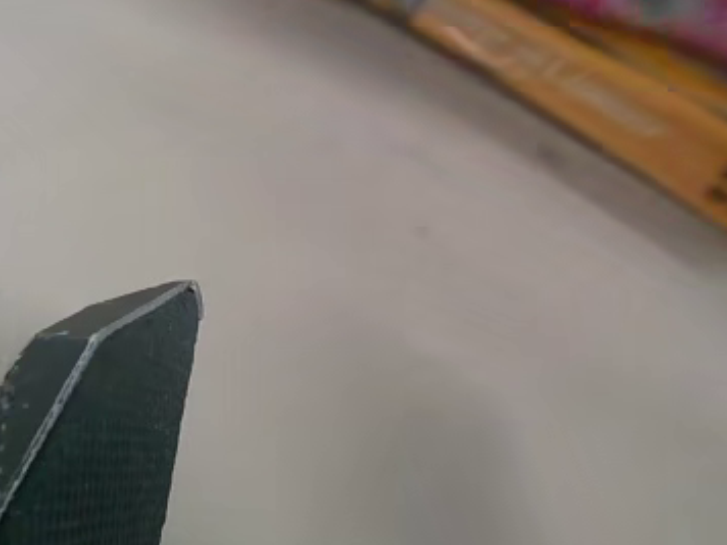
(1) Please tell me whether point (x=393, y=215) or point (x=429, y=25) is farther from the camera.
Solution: Point (x=429, y=25) is farther.
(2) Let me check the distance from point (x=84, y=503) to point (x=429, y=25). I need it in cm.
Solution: Estimated: 19.0 cm.
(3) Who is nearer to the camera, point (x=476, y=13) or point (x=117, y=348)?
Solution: Point (x=117, y=348) sits closer.
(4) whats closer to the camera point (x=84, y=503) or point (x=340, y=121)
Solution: Pretty sure it's point (x=84, y=503).
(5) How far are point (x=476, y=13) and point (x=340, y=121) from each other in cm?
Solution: Just about 5.3 cm.
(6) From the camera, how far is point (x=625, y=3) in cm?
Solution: Somewhere near 21.7 cm.
